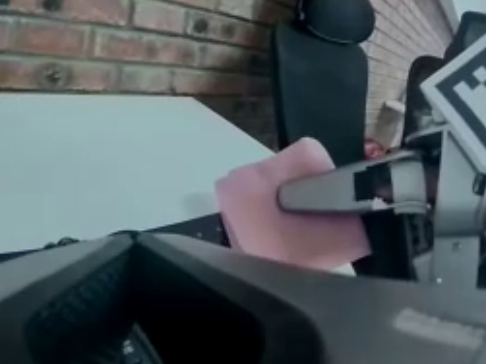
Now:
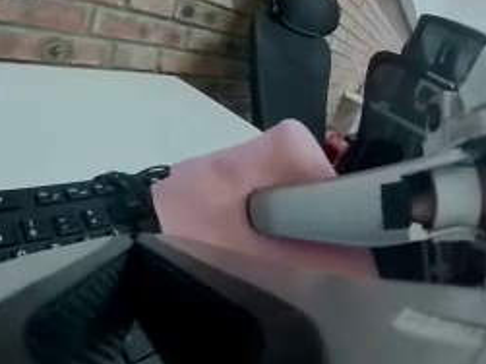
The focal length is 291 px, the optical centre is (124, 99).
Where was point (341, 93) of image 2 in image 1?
[381, 103]
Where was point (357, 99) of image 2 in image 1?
[398, 108]
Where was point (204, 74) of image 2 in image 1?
[225, 93]
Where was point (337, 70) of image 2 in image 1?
[376, 78]
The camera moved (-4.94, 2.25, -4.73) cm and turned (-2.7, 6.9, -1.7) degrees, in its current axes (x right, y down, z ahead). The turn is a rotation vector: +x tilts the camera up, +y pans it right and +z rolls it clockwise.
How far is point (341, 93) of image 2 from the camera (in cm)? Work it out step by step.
Same point in image 1: (381, 103)
Lens distortion: too large to triangulate
Depth by eye: about 141.0 cm
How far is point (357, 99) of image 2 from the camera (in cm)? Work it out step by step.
Same point in image 1: (398, 108)
Lens distortion: too large to triangulate
Depth by eye: about 145.9 cm
